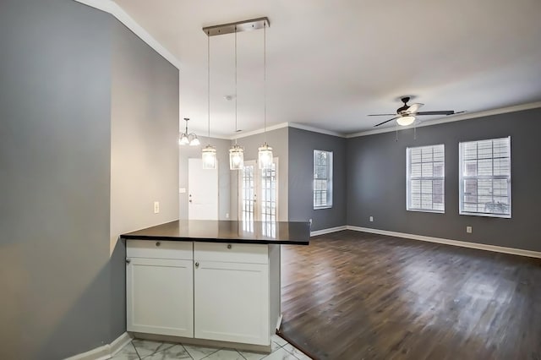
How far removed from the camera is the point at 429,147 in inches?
229

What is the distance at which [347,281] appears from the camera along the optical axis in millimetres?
3439

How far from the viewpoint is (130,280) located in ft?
6.86

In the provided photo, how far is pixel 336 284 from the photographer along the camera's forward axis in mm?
3352

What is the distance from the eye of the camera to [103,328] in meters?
1.91

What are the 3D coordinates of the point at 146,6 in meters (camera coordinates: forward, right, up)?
(2.01, -0.98, 1.37)

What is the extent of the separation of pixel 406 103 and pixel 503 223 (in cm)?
303

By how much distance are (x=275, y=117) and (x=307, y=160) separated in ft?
4.68

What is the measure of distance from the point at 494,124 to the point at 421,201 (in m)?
2.06

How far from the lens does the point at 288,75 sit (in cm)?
333

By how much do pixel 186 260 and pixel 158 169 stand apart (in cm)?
103

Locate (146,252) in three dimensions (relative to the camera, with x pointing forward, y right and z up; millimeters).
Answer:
(2072, -1008, -588)

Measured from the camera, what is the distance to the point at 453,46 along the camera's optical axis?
8.59ft

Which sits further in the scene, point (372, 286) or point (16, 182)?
point (372, 286)

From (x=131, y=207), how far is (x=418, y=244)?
559 centimetres

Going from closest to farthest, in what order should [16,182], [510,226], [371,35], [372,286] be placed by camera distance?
[16,182] < [371,35] < [372,286] < [510,226]

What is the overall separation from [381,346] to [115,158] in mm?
2617

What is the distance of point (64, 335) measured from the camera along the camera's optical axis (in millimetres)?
1773

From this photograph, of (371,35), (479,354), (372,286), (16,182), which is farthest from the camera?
(372,286)

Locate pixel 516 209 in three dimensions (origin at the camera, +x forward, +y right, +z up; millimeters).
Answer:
(4676, 4524, -535)

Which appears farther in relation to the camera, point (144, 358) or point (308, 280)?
point (308, 280)

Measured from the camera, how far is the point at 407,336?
221 cm

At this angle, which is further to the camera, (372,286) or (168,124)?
(372,286)
